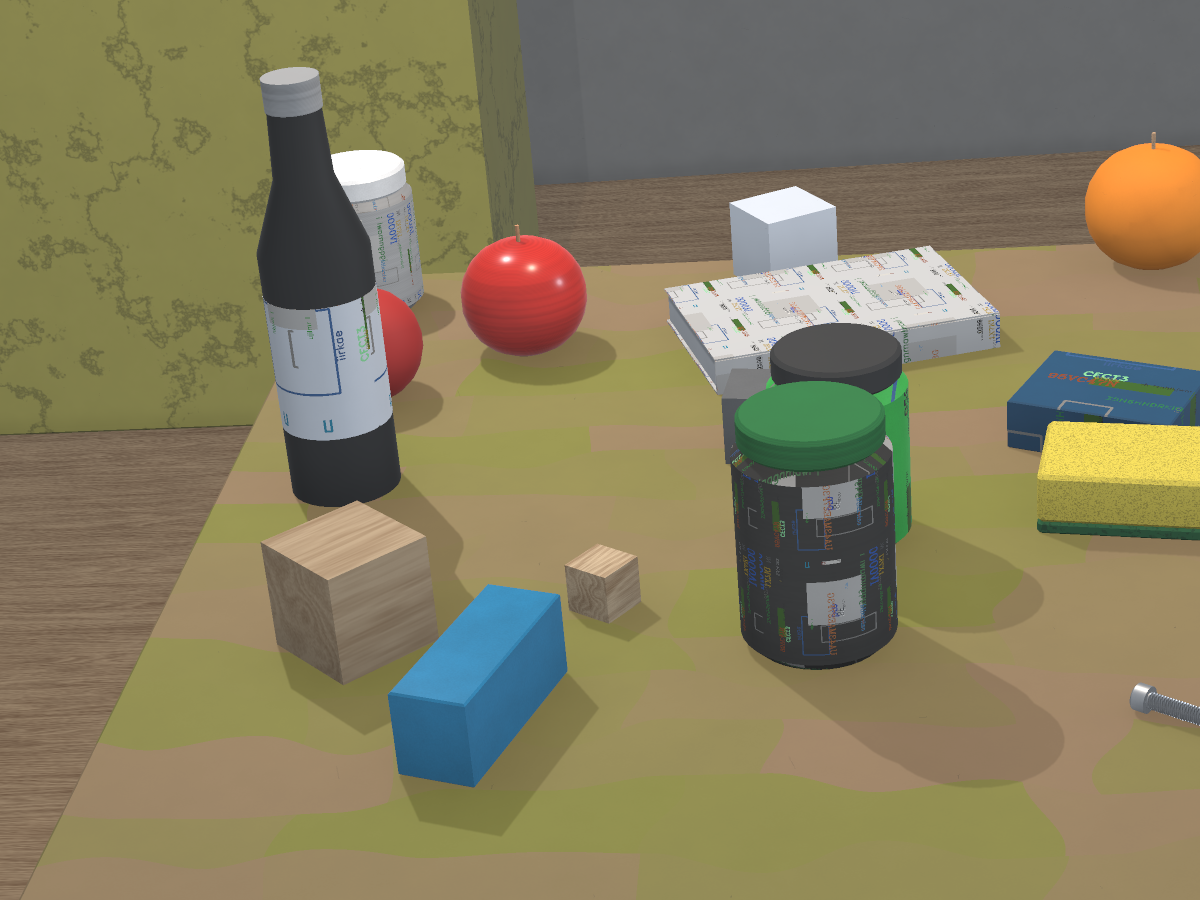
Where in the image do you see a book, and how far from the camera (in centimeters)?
[832,293], 142.6 centimeters

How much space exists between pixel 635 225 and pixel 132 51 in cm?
114.2

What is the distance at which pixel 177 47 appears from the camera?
3254 mm

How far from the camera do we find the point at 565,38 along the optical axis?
4.252m

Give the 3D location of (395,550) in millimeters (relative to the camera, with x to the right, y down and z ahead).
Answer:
(-95, 47, 1098)

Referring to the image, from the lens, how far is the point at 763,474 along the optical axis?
104.2 cm

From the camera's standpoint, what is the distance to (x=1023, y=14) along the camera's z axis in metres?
4.194

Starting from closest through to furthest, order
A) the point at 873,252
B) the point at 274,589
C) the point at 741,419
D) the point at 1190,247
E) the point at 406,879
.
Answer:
1. the point at 406,879
2. the point at 741,419
3. the point at 274,589
4. the point at 1190,247
5. the point at 873,252

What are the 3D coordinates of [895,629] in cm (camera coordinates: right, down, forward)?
(13.7, 8.3, 109.1)

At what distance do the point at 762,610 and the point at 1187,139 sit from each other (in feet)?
11.217

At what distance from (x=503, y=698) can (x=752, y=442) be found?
157mm

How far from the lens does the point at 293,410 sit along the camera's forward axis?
1.252m

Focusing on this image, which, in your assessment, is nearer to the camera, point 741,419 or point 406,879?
point 406,879

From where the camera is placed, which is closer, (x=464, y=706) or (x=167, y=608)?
(x=464, y=706)

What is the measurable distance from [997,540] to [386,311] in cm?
38.9

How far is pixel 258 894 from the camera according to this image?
37.73 inches

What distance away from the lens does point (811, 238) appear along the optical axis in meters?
1.483

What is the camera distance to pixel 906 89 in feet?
13.991
